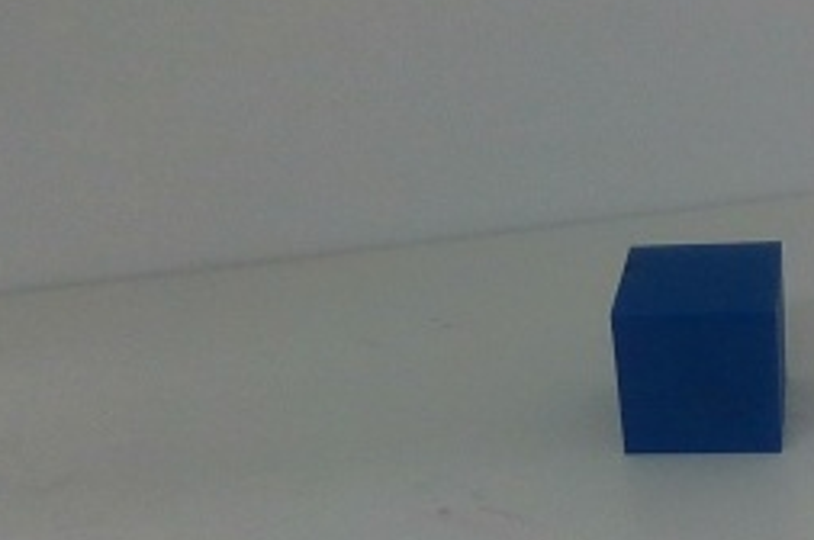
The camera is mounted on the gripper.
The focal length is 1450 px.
**Question:** How far is the blue cube from me, looking through this camera (millimeters)? Digits only.
**Answer:** 431

**Question:** How wide is the blue cube, for grasping purposes (millimeters)? Digits only.
**Answer:** 50

